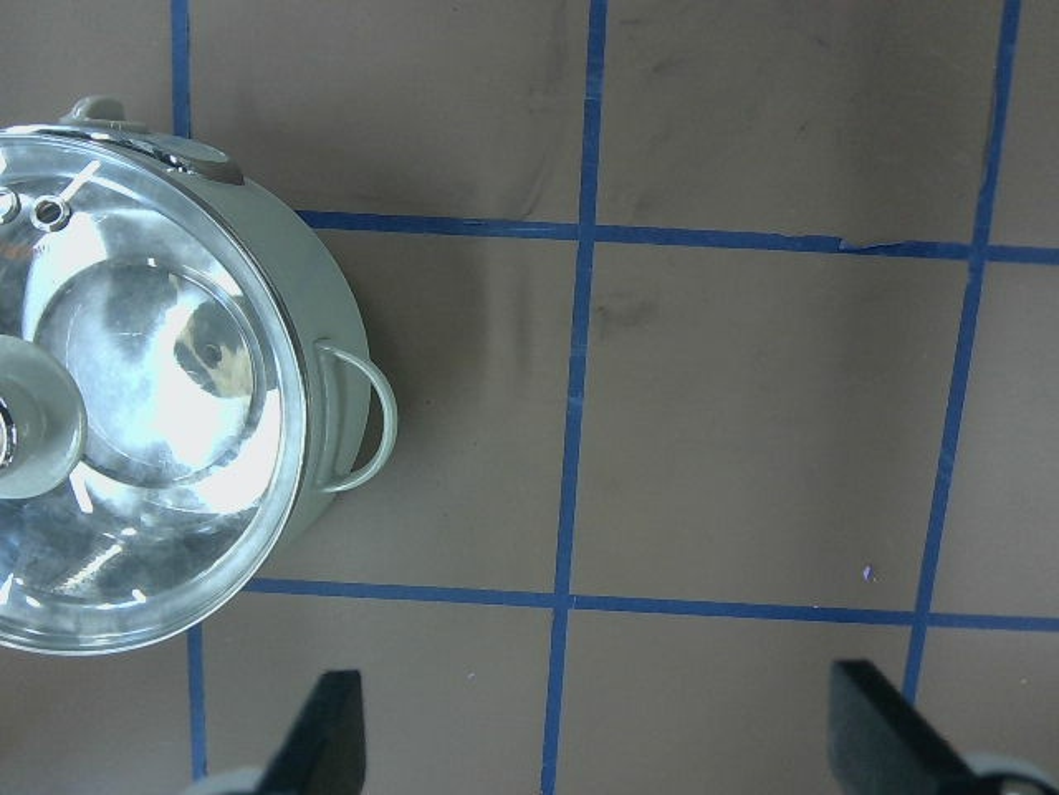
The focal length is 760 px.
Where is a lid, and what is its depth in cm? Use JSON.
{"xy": [144, 338], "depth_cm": 38.7}
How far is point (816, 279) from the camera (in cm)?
46.6
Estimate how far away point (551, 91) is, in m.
0.448
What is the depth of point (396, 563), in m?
0.504
